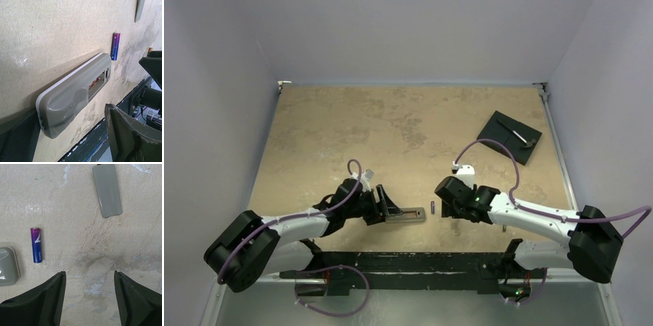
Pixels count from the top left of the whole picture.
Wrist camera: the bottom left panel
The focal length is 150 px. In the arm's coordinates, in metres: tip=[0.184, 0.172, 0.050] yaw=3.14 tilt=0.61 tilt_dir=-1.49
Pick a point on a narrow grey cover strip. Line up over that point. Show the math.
Narrow grey cover strip: pixel (107, 190)
Going straight down, the gripper lands at: (92, 261)
Offset right in the picture: about 0.017 m
Offset up in the picture: about 0.083 m
Picture right, in the arm's axes = (cos(yaw), sin(yaw)) = (cos(3.14), sin(3.14)) = (-1.000, 0.002)
Picture up, in the arm's axes = (-sin(yaw), cos(yaw)) = (-0.002, -1.000)
Move = offset right * picture right + offset up * picture up = 0.017 * (-1.000, 0.002) + 0.083 * (-0.002, -1.000) = (-0.017, -0.083) m
New position = tip + move = (0.184, 0.172) + (-0.017, -0.083) = (0.167, 0.089) m
Length of the move = sqrt((-0.017)^2 + (-0.083)^2) = 0.085 m
Lined up before the move (within 0.02 m)? 0.085 >= 0.02, so no
